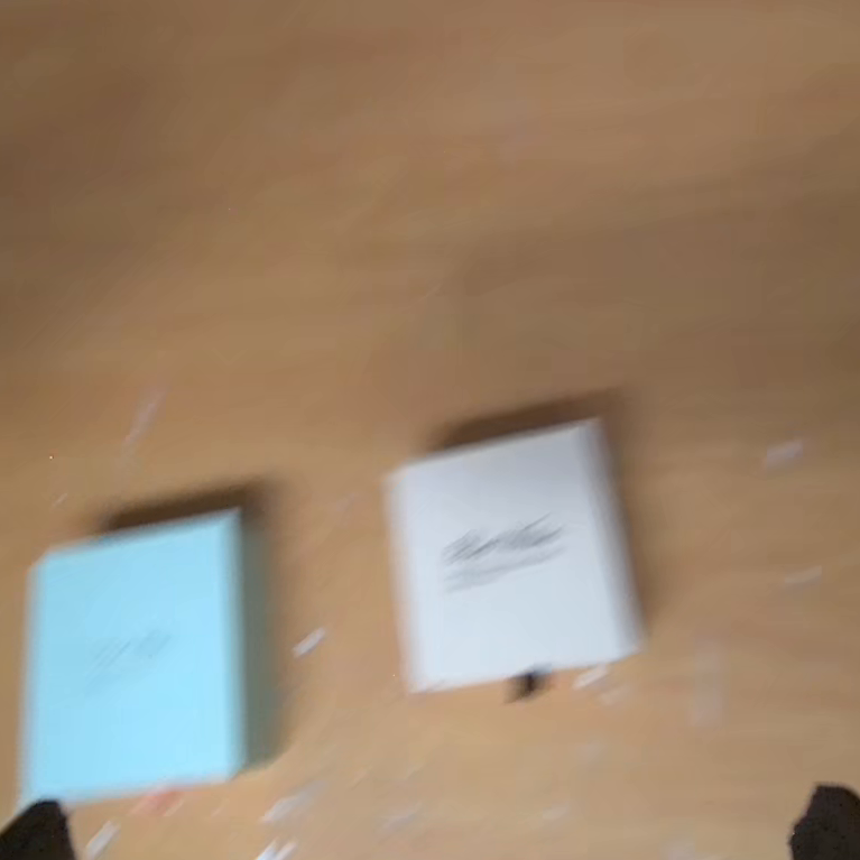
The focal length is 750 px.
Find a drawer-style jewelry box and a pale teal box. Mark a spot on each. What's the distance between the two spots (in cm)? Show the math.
Drawer-style jewelry box: at (507, 556), depth ~ 27.7 cm
Pale teal box: at (135, 660), depth ~ 30.1 cm
Difference across the image ~ 15.2 cm
Depth difference = 30.1 - 27.7 = 2.4 cm
Total distance = sqrt(difference across the image**2 + depth difference**2) = sqrt(15.2**2 + 2.4**2) = 15.4 cm
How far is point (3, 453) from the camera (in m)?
0.394
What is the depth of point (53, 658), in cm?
31.0
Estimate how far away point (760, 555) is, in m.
0.289
